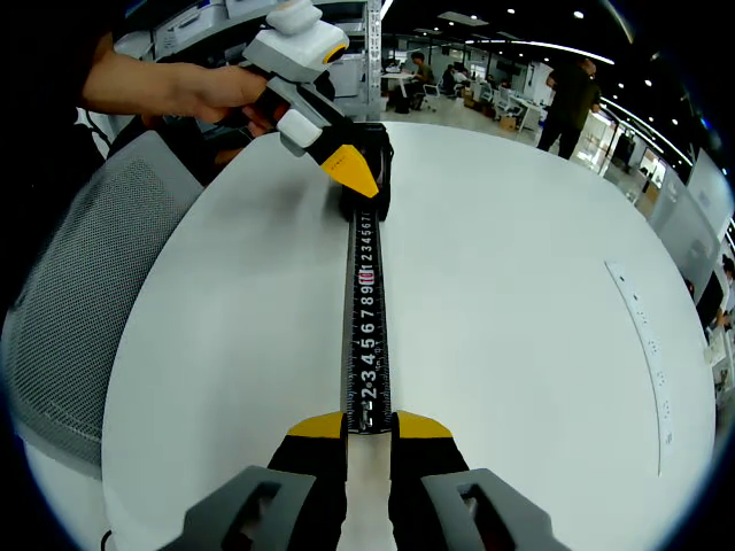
Depth estimate for the drawn-out blade near (368,309), please.
Its depth is about 0.143 meters.
Depth estimate for the surface at (354,490), please.
Its depth is about 0.103 meters.
Depth estimate for the surface at (184,408), please.
Its depth is about 0.122 meters.
Depth estimate for the surface at (377,445), please.
Its depth is about 0.118 meters.
Depth estimate for the surface at (271,425), please.
Its depth is about 0.124 meters.
Depth estimate for the surface at (498,460), please.
Its depth is about 0.109 meters.
Guess how far the surface at (531,307) is from the lens.
Around 0.172 meters.
What depth does the camera see the surface at (494,336) at?
0.158 meters or so.
